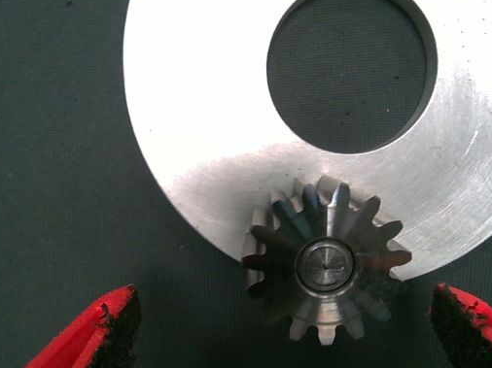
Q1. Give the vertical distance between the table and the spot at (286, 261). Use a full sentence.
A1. Measured up from the table, the spot at (286, 261) is at 3.4 cm.

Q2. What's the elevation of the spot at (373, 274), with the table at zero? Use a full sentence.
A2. Measured up from the table, the spot at (373, 274) is at 3.5 cm.

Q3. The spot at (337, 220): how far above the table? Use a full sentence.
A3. Relative to the table, the height of the spot at (337, 220) is 3.4 cm.

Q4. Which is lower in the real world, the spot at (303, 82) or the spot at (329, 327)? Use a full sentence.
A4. Of the spot at (303, 82) and the spot at (329, 327), the spot at (303, 82) is lower.

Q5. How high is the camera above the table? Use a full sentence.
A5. The lens's height over the table is 12.5 cm.

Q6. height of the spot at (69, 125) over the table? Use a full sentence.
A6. Relative to the table, the height of the spot at (69, 125) is 0.0 cm.

